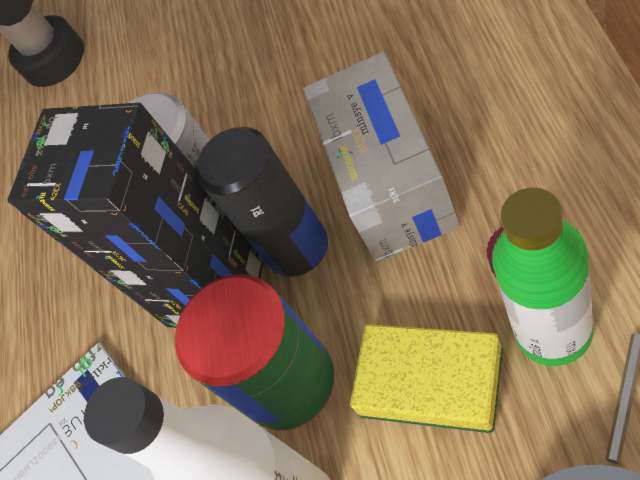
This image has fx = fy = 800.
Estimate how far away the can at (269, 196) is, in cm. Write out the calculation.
Actual span ≈ 5.0 cm
Endpoints: (235, 225), (292, 179)
Apparent span = √((292 − 235)² + (225 − 179)²) = 73 px
Distance from the camera = focal length × actual span ÷ apparent span = 800 × 5.0 ÷ 73 = 54.8 cm
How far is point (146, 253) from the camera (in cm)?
50.5
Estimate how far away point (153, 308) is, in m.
0.601
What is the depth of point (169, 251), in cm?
50.5
